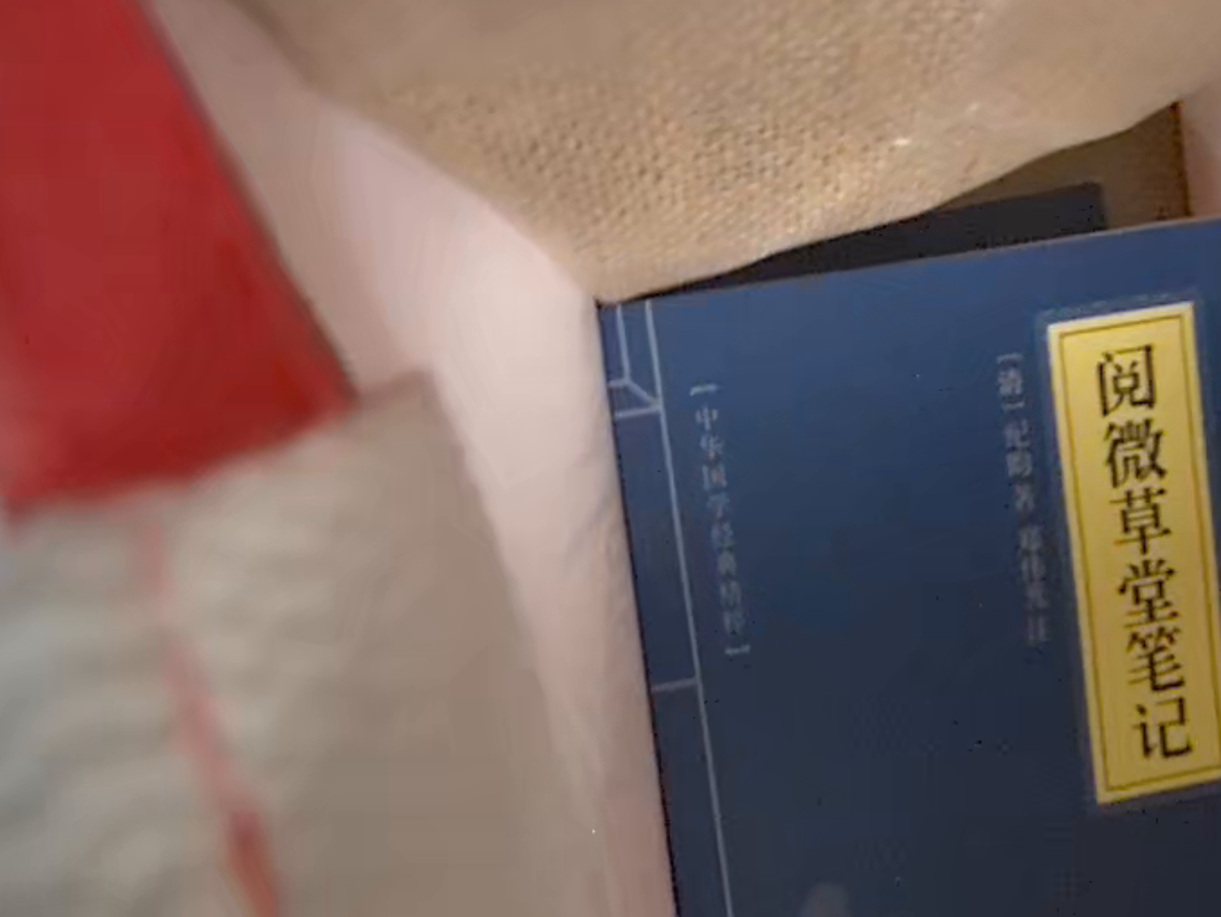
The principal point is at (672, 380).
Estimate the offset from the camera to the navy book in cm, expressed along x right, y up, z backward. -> (3.9, -0.9, -18.3)
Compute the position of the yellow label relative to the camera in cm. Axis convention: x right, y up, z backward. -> (6.9, -0.2, -18.3)
